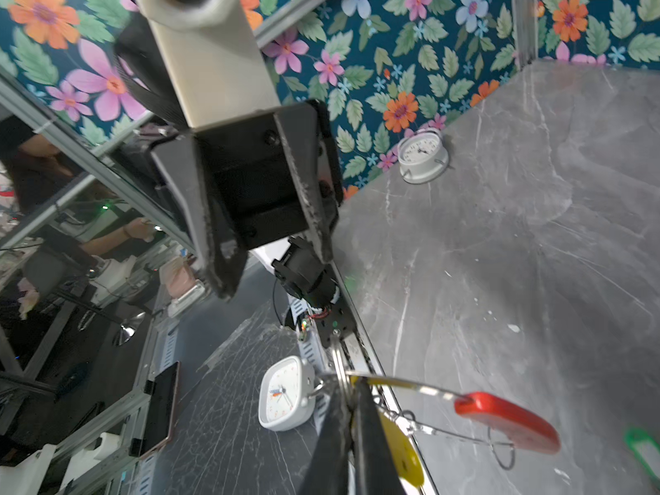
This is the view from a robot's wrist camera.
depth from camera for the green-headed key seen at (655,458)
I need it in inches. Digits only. 9.6
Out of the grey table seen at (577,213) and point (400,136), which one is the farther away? point (400,136)
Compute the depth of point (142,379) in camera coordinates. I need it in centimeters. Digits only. 73.9
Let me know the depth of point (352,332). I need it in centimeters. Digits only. 49.8
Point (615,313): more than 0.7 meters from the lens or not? no
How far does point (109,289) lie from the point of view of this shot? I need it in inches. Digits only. 44.1
